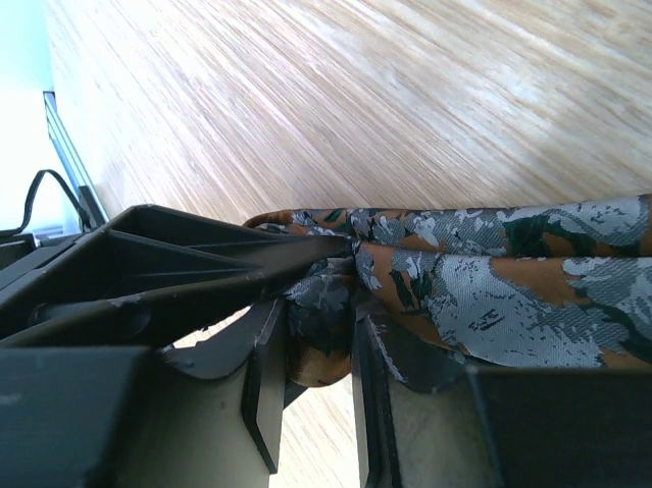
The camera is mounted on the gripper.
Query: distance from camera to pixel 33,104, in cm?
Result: Its depth is about 58.9cm.
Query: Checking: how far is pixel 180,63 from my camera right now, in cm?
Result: Somewhere near 23.3cm.
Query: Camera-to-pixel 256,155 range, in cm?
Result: Estimated at 19.2cm.
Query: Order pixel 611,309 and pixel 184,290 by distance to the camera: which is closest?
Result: It's pixel 611,309.
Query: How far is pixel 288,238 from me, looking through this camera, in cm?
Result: 14.6cm or so.
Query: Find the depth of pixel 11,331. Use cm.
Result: It's roughly 9.1cm from the lens.
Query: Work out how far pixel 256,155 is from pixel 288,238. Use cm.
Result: Close to 6.4cm.
